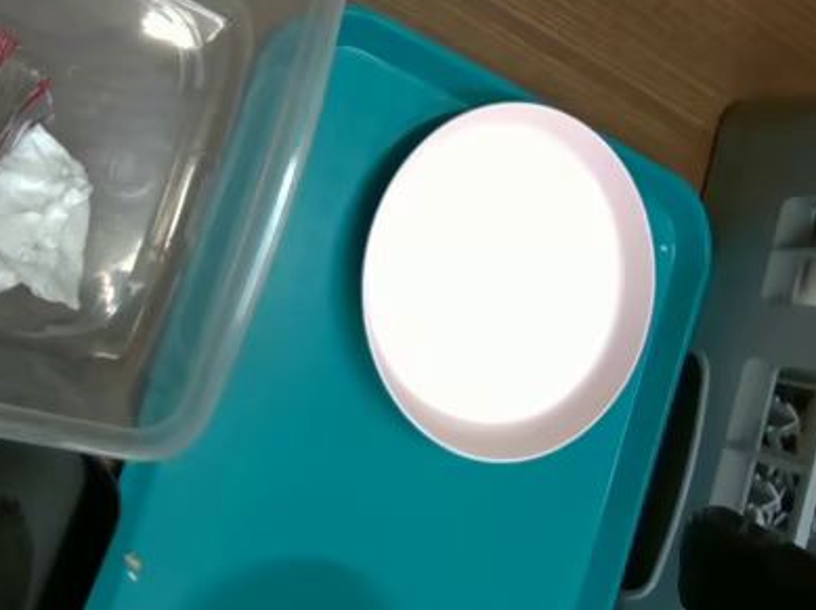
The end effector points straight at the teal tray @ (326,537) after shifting 1.7cm to the left and 19.1cm down.
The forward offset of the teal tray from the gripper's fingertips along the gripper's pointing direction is 18.4cm.
